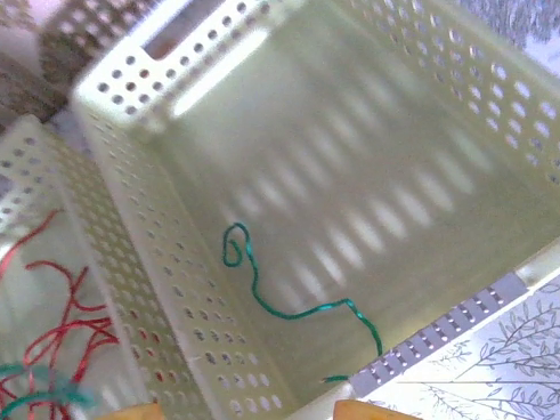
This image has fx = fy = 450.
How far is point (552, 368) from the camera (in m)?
0.23
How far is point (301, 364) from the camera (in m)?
0.28
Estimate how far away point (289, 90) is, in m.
0.34
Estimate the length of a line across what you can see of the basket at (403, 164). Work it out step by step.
True span ≈ 24.4 cm
Opposite edges: (108, 296), (505, 43)
Span in pixels = √((505 - 108)² + (296 - 43)²) = 471 px
